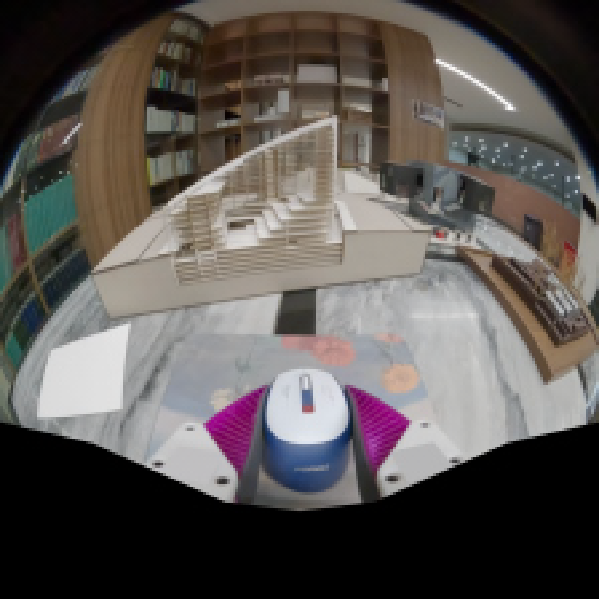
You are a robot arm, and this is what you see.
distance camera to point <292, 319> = 29 cm
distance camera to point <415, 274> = 39 cm
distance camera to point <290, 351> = 25 cm
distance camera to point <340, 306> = 32 cm
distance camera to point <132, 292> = 27 cm
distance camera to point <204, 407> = 19 cm
